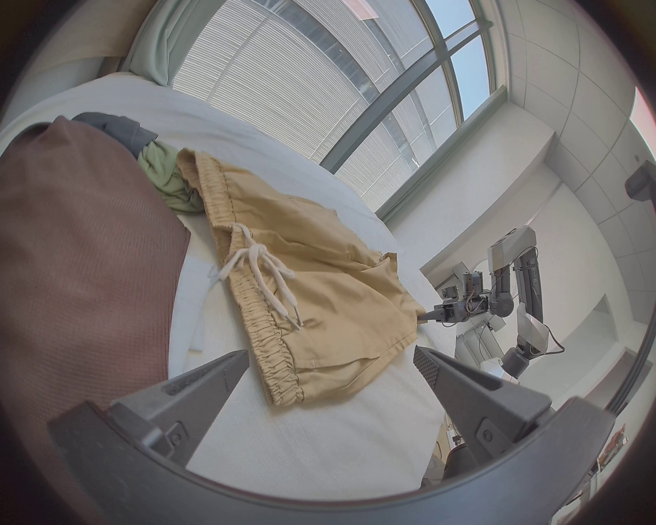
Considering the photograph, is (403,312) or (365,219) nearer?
(403,312)

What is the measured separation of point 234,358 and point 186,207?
194 mm

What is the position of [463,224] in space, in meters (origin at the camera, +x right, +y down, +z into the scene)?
(1.506, -0.437, 1.642)

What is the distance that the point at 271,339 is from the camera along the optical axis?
14.6 centimetres

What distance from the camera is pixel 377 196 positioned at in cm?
196.3

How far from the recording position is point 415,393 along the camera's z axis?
9.52 inches

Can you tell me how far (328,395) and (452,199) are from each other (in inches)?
89.11

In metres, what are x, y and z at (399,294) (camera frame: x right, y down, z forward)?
(0.165, 0.072, 0.386)

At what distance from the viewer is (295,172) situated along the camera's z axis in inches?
24.09

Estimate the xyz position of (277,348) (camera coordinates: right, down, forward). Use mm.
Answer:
(-44, 75, 143)

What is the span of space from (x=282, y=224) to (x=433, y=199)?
219.1cm

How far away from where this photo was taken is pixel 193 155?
0.522 feet

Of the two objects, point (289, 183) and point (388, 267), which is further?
point (289, 183)

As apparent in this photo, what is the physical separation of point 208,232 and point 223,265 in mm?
64

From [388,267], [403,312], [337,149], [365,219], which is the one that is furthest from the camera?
[337,149]

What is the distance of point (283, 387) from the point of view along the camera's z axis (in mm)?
122

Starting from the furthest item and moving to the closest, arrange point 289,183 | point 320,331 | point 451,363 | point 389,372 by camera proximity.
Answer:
point 289,183 → point 389,372 → point 320,331 → point 451,363

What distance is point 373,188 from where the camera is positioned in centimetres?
185.0

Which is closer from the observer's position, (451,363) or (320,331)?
(451,363)

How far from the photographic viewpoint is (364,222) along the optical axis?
2.715 ft

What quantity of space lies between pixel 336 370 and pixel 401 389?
151 millimetres

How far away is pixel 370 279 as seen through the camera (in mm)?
360

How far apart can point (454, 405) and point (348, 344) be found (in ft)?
0.565
